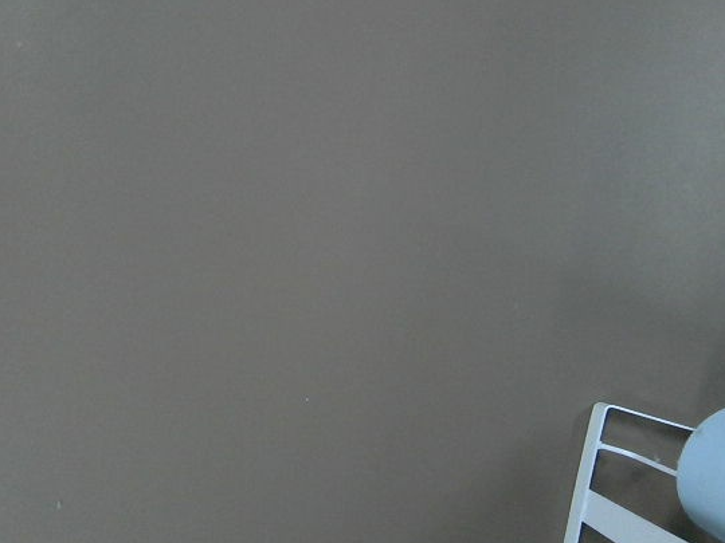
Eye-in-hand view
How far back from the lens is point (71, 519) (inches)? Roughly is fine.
14 in.
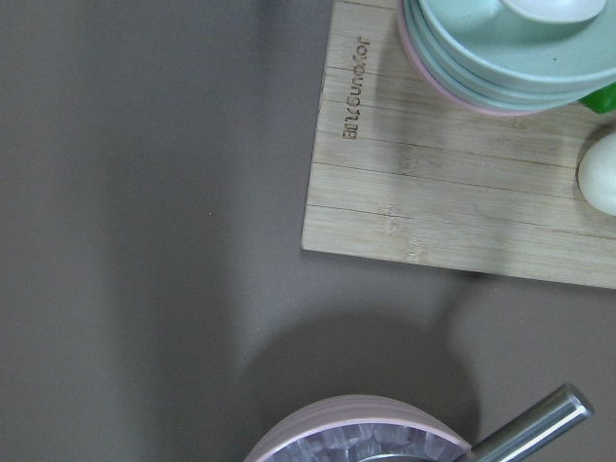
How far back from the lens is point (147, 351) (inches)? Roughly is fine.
14 in.
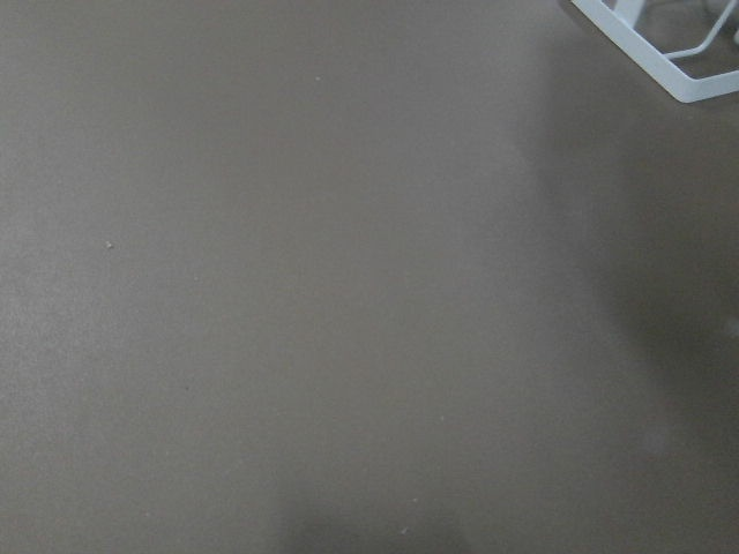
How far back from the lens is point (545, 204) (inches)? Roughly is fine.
10 in.
